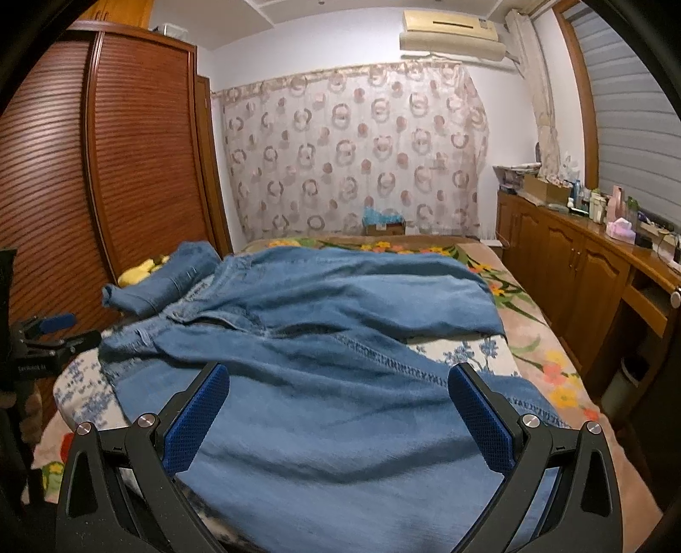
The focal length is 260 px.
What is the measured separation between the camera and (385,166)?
6.247 ft

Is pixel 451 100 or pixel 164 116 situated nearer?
pixel 164 116

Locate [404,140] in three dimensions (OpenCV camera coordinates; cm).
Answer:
(47.9, -112.9, 178.2)

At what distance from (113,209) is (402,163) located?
186.3cm

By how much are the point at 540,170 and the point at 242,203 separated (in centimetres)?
234.9

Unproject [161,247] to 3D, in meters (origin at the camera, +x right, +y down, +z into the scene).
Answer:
(-0.830, -0.205, 1.067)

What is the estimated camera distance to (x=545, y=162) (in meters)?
1.127

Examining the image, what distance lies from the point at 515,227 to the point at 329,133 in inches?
61.27

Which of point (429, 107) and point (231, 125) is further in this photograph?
point (231, 125)

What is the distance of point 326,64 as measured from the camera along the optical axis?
5.289 ft

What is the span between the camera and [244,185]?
219.1 cm

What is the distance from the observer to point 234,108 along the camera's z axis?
188.4 centimetres

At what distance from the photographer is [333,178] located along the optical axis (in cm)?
202.2

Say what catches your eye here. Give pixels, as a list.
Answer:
- pant leg (341,446)

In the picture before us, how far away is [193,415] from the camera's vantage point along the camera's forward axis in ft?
0.259

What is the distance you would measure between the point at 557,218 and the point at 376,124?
1.431m

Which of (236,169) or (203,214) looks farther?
(236,169)

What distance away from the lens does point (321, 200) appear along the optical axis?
83.27 inches
